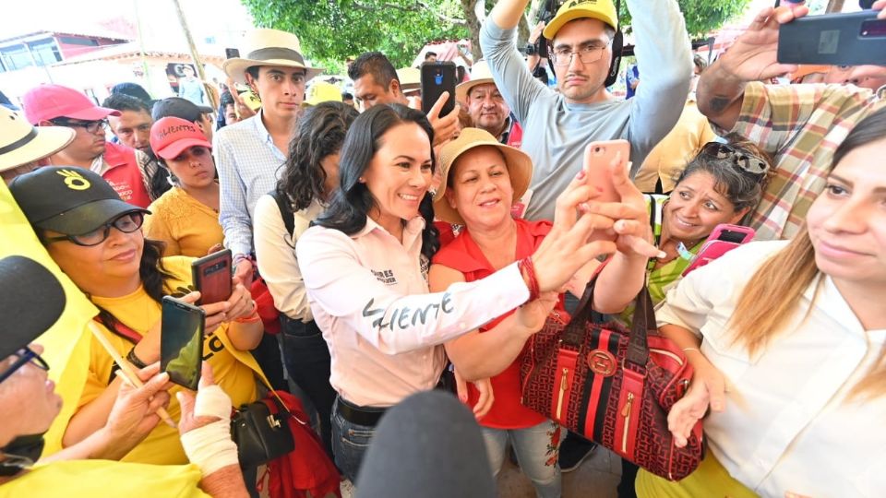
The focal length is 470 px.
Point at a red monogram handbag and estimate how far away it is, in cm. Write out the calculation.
Location: (613, 385)
Opposite edges: (543, 328), (701, 457)
Apparent span = √((701 - 543)² + (457 - 328)²) = 204 px
Real span ≈ 33.1 cm
Distance from the camera = focal length × real span / apparent span = 470 × 33.1 / 204 = 76.3 cm
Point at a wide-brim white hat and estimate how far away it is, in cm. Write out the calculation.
Location: (268, 53)
Opposite edges: (224, 61), (322, 69)
Apparent span = √((322 - 224)² + (69 - 61)²) = 98 px
Real span ≈ 33.0 cm
Distance from the camera = focal length × real span / apparent span = 470 × 33.0 / 98 = 158.3 cm
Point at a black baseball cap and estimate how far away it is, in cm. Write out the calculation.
Location: (68, 199)
Opposite edges: (9, 190), (148, 212)
Apparent span = √((148 - 9)² + (212 - 190)²) = 141 px
Real span ≈ 24.9 cm
Distance from the camera = focal length × real span / apparent span = 470 × 24.9 / 141 = 83.0 cm
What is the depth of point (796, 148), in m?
0.981
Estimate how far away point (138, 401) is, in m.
0.758
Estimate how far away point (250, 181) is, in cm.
137.1
